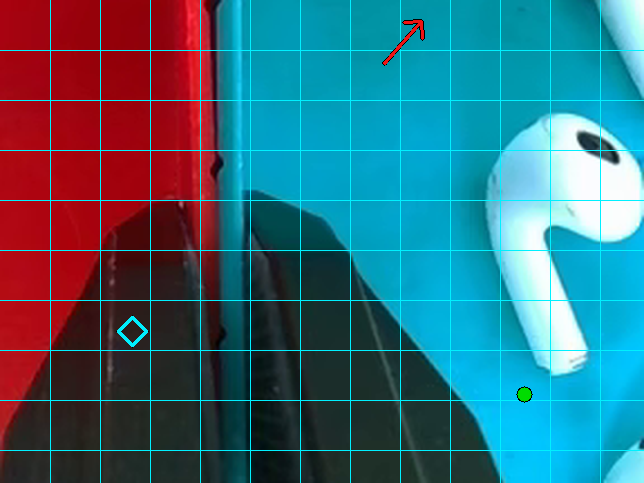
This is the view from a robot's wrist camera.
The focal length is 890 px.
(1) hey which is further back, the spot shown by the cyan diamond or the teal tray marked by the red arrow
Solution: The teal tray marked by the red arrow.
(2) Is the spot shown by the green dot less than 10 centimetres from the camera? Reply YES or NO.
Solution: NO.
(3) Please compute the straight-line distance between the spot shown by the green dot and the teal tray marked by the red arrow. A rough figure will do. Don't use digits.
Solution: Seven centimetres.
